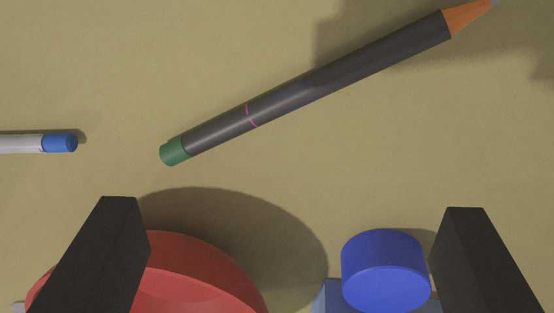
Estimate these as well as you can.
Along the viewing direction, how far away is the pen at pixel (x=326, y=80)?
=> 14.7 centimetres
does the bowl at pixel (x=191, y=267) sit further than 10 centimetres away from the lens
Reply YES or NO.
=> YES
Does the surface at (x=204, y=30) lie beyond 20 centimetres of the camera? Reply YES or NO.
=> NO
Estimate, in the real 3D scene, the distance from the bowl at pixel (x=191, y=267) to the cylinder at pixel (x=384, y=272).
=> 9.1 centimetres
